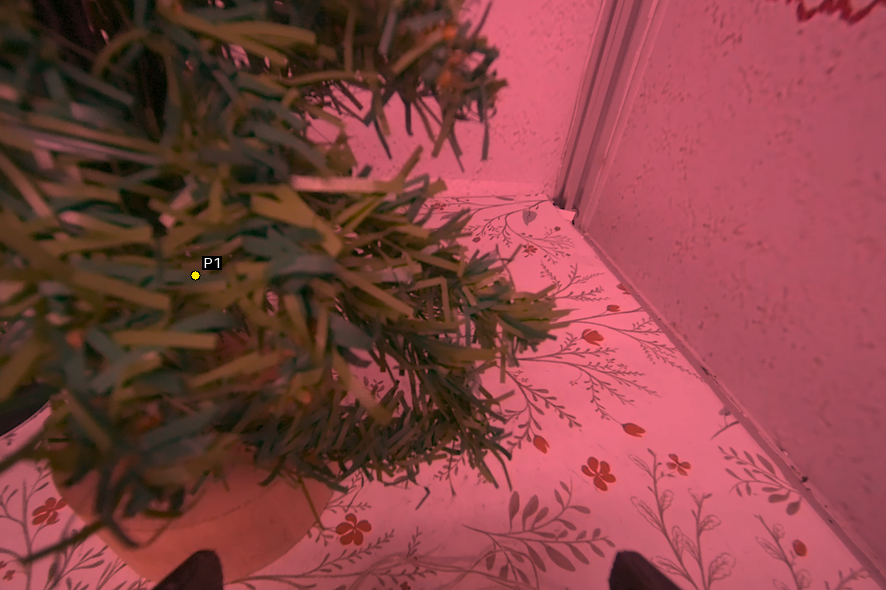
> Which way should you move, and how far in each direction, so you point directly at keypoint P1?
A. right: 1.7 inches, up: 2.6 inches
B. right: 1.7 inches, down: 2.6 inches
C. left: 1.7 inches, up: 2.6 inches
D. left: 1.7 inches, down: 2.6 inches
C.
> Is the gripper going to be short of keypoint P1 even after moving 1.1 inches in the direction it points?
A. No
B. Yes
A.
